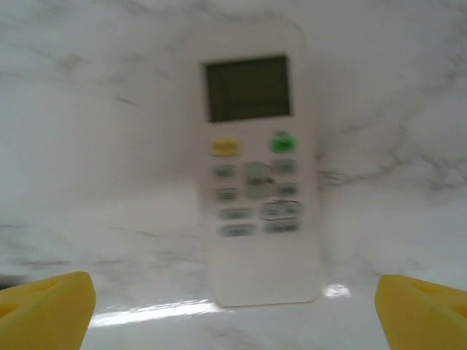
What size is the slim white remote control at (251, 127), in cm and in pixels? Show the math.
Real size: about 14.1 cm
Opposite edges: (240, 22), (271, 303)
Size in the image = sqrt((271 - 240)^2 + (303 - 22)^2) = 283 px
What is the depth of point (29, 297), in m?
0.072
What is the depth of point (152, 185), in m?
0.149
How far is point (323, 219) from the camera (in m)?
0.146
